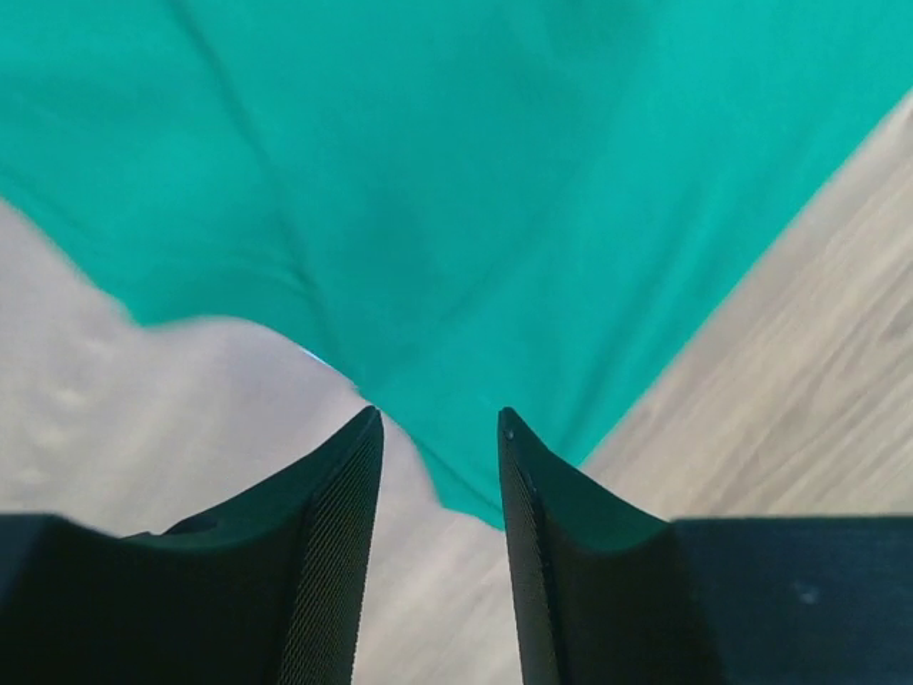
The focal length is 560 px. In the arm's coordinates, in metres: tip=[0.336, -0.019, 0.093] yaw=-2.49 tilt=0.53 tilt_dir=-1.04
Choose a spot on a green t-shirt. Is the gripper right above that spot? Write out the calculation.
Green t-shirt: at (500, 214)
Where the gripper would land: (431, 319)
Gap right in the image ≈ 0.027 m
Gap up in the image ≈ 0.041 m
Image right, in the arm's axes = (cos(yaw), sin(yaw)) = (cos(-2.49), sin(-2.49)) = (-0.795, -0.606)
Image up, in the arm's axes = (-sin(yaw), cos(yaw)) = (0.606, -0.795)
Move = gap right × image right + gap up × image up = 0.027 × (-0.795, -0.606) + 0.041 × (0.606, -0.795) = (0.003, -0.049) m
Target = tip + move = (0.336, -0.019) + (0.003, -0.049) = (0.339, -0.068) m
Distance to move = √(0.003² + (-0.049)²) = 0.049 m
Lined up (within 0.02 m)? 0.049 ≥ 0.02, so no
